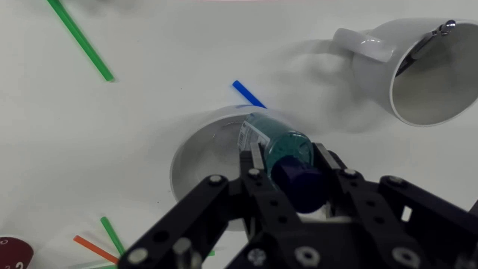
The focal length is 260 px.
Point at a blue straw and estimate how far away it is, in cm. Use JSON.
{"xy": [239, 87], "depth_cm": 30.3}
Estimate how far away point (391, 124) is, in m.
0.351
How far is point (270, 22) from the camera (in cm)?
27.4
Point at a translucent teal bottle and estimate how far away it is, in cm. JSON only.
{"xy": [284, 142], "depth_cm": 16.1}
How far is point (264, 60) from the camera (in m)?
0.293
